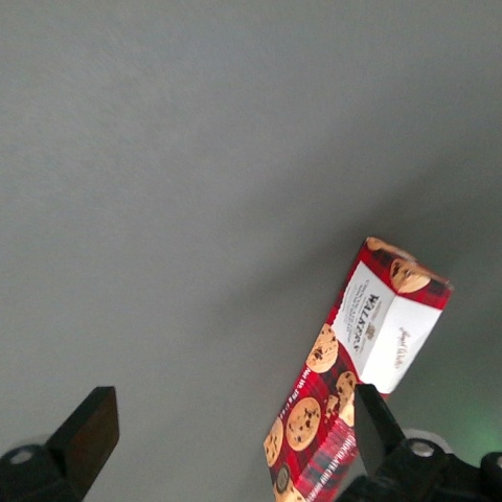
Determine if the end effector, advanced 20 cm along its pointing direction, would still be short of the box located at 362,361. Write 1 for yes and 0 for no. 0
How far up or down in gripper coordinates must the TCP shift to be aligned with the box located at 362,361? down 5.1 cm
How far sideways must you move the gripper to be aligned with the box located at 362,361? right 8.9 cm
